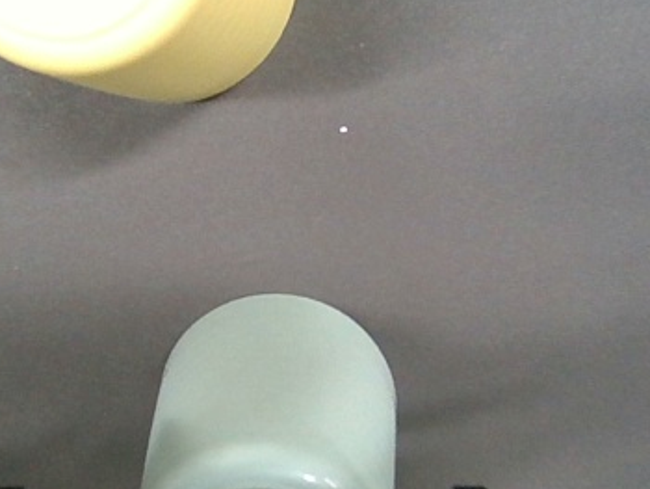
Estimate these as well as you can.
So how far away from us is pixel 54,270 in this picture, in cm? That's 22.1 centimeters.
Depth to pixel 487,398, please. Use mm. 237 millimeters.
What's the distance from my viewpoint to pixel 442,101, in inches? The depth is 8.5 inches.
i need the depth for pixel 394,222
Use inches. That's 8.8 inches.
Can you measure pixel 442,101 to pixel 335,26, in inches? They're about 1.5 inches apart.
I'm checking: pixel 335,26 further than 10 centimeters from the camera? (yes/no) yes
